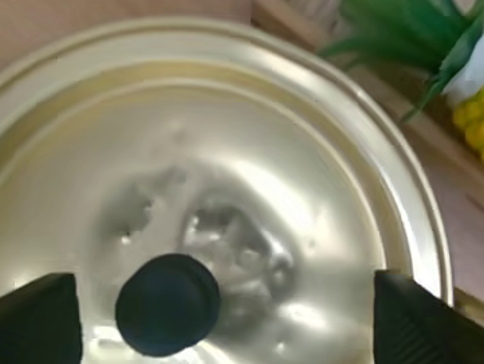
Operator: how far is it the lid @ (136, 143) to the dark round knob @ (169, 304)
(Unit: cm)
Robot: Somewhere around 5.5 cm.
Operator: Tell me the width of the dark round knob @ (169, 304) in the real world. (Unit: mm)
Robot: Roughly 28 mm.
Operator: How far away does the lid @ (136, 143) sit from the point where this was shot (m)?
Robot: About 0.163 m.
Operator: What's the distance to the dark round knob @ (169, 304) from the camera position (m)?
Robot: Depth: 0.131 m.
